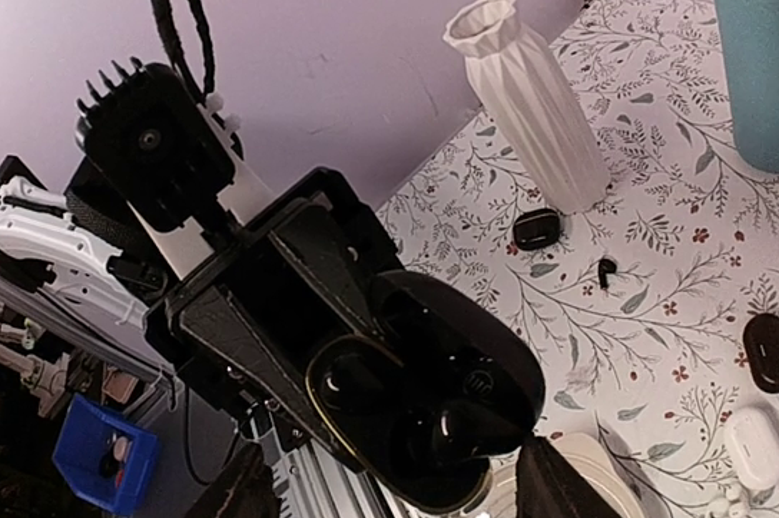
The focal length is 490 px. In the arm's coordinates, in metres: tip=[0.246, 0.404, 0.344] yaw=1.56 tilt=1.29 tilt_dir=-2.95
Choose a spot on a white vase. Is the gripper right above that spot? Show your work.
White vase: at (517, 77)
Where the gripper would land: (399, 466)
Offset right in the picture ≈ 0.038 m
Offset up in the picture ≈ 0.321 m
Picture right, in the arm's axes = (cos(yaw), sin(yaw)) = (cos(1.56), sin(1.56)) = (0.011, 1.000)
Picture up, in the arm's axes = (-sin(yaw), cos(yaw)) = (-1.000, 0.011)
Move = offset right × picture right + offset up × picture up = 0.038 × (0.011, 1.000) + 0.321 × (-1.000, 0.011) = (-0.321, 0.042) m
New position = tip + move = (0.246, 0.404) + (-0.321, 0.042) = (-0.075, 0.446) m
Distance to move = √((-0.321)² + 0.042²) = 0.324 m
Lined up (within 0.02 m)? 0.324 ≥ 0.02, so no
